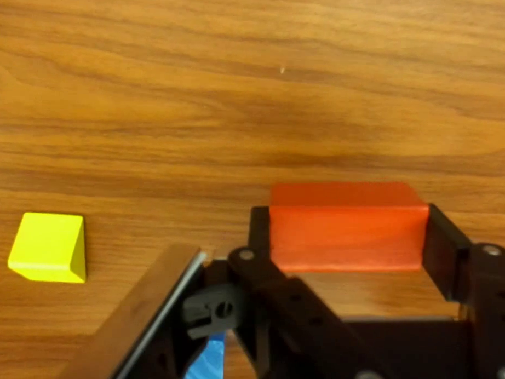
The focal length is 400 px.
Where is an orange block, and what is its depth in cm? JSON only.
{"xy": [345, 226], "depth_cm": 15.5}
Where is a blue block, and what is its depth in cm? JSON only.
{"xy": [214, 354], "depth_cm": 20.3}
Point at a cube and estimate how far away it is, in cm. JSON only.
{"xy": [46, 258], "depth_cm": 19.6}
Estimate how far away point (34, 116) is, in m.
0.193
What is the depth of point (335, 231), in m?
0.156
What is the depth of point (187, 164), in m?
0.204
